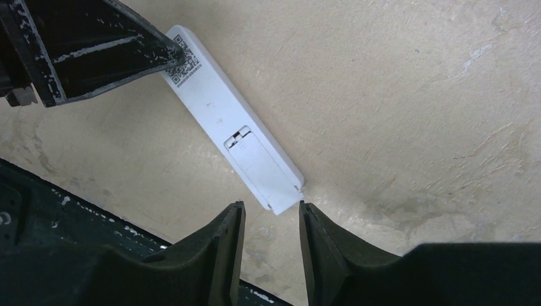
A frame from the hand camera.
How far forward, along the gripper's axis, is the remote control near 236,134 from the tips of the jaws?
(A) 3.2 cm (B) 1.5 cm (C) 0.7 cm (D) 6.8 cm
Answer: D
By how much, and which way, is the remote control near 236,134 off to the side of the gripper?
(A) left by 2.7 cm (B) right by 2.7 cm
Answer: A
